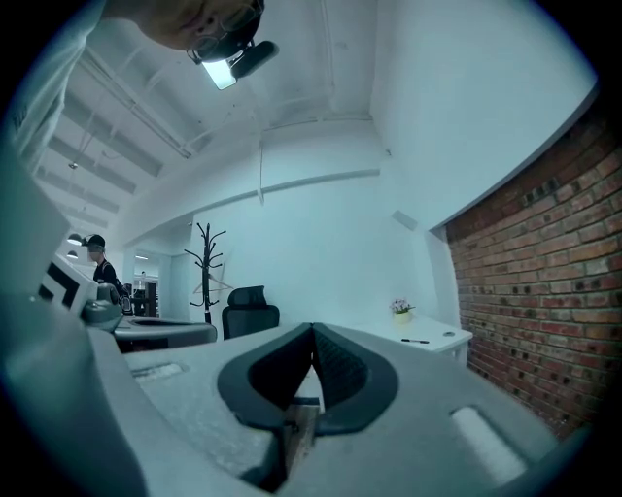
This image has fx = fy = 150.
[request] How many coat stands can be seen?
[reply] One
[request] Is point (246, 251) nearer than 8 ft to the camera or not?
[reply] yes
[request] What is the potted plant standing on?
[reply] A white table
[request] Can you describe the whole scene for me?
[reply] A gripper with dark jaws is in the foreground of a bright room with white walls and a brick section on the right. Behind it are a black office chair, a dark coat stand and a white table with a small potted plant. A person wearing glasses leans in at the top, and someone in a dark cap is farther back on the left.
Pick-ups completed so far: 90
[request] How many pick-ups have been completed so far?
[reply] 90 pick-ups
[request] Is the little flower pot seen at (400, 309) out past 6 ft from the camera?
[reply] no
